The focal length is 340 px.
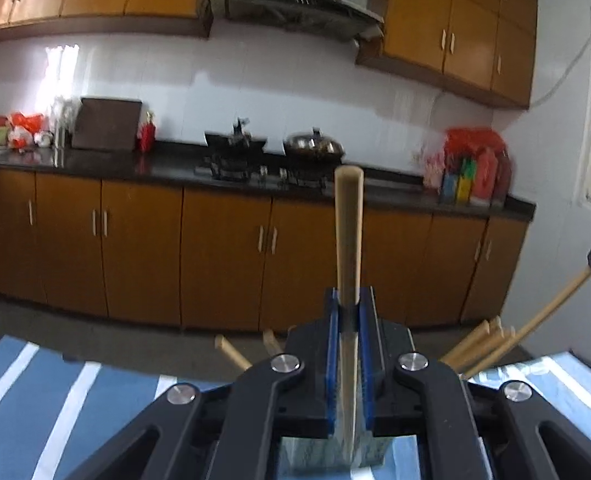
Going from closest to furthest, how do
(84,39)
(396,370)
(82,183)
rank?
(396,370)
(82,183)
(84,39)

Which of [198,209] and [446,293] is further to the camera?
[446,293]

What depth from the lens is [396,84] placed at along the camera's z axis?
1.896m

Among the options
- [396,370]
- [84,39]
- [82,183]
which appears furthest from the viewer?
[84,39]

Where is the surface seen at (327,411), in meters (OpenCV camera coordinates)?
(0.006, 0.038, 0.068)

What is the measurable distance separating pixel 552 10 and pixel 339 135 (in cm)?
175.7

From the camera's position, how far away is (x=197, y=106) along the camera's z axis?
1.761 metres

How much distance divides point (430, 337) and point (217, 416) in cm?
198.2

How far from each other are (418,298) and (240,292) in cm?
94.1

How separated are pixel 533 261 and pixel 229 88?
2.086 metres

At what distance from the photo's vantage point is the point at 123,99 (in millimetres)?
1626

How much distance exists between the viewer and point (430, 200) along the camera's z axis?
1.730 meters

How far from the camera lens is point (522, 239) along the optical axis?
5.752 feet

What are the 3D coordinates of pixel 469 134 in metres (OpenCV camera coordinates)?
(1.130, -0.689, 1.930)

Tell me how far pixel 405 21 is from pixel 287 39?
68.3 cm

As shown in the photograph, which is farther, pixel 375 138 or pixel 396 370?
pixel 375 138

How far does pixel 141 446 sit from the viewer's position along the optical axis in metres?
0.056

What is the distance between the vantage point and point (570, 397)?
46.4 cm

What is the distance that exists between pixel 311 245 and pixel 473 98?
5.063 ft

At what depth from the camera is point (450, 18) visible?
1.443m

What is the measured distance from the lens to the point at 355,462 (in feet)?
1.163

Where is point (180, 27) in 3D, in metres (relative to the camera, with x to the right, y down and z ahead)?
(-0.637, -1.065, 1.422)

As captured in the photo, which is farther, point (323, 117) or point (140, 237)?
point (323, 117)
